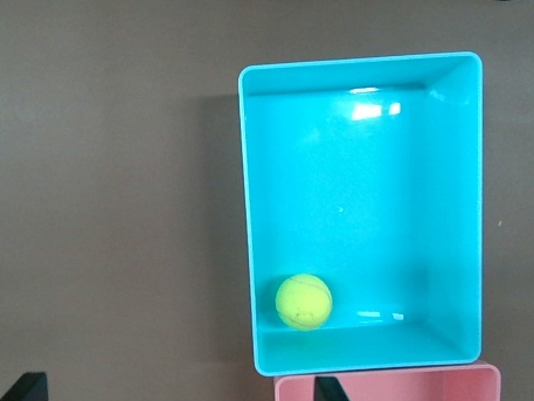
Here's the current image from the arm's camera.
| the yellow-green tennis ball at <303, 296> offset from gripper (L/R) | 114 mm to the right. |
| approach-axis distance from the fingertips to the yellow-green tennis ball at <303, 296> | 341 mm. |
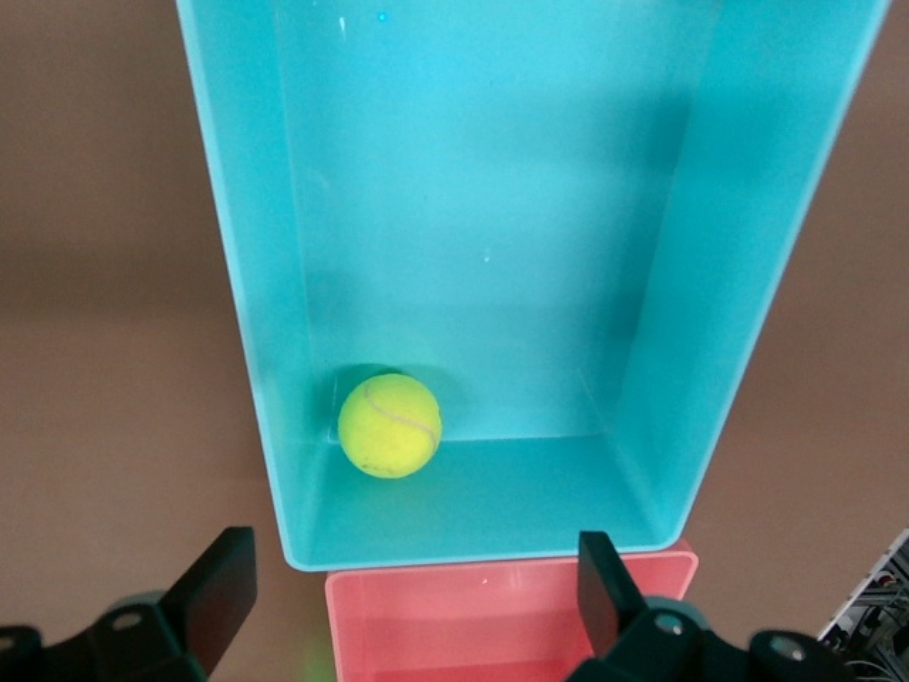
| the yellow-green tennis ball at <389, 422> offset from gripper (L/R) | 27 mm to the left. |
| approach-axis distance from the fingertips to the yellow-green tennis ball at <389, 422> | 158 mm. |
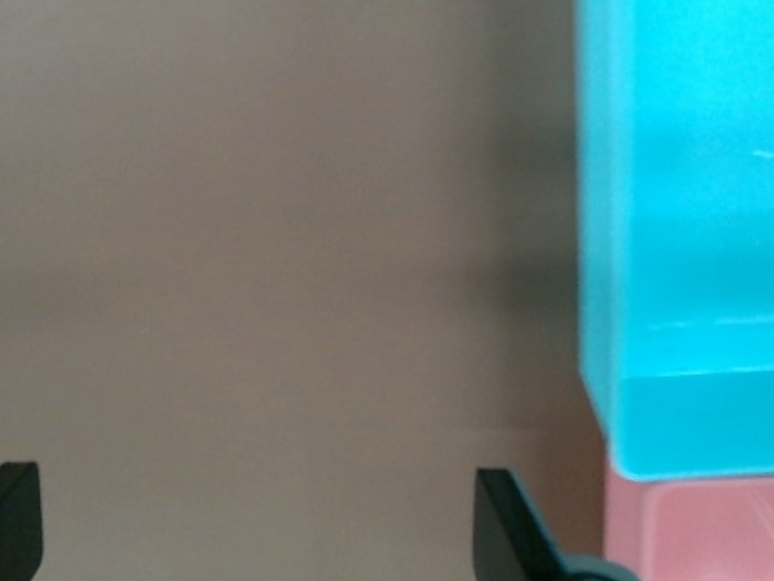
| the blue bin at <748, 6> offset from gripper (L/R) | 279 mm to the right. |
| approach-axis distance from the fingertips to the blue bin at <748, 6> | 300 mm. |
